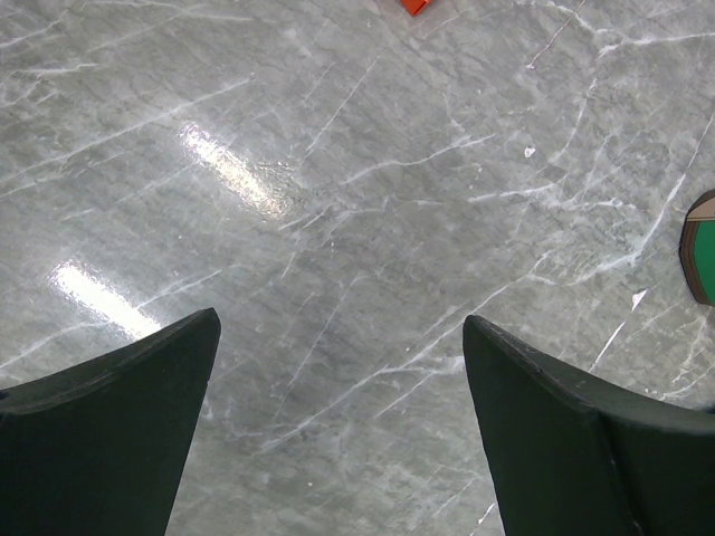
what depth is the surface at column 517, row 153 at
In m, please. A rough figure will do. 0.35m
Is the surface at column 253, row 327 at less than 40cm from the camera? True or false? true
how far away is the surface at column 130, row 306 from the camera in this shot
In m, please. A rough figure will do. 0.29m
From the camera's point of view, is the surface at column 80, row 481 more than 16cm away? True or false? false
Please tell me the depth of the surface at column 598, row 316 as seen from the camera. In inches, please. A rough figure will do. 15in
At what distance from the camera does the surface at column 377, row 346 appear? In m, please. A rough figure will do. 0.33m
